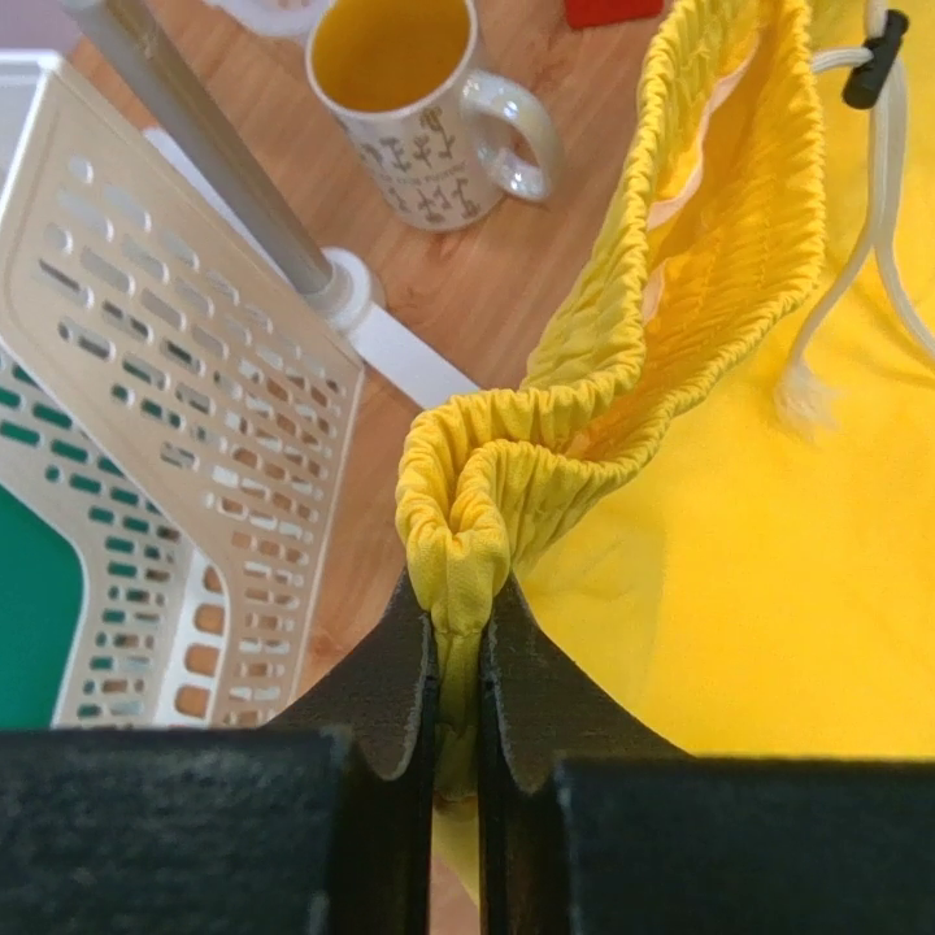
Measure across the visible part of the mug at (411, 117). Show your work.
Real size ≈ 7.7 cm
Opposite edges: (358, 153), (486, 68)
Apparent size = √((486 - 358)² + (153 - 68)²) = 154 px
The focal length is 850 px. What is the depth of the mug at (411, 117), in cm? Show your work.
Depth = focal length × real size / apparent size = 850 × 7.7 / 154 = 42.5 cm
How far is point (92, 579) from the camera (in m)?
0.415
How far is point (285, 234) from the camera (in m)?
0.422
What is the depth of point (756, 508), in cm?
36.8
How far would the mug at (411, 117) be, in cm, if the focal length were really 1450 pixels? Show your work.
Depth = focal length × real size / apparent size = 1450 × 7.7 / 154 = 72.5 cm
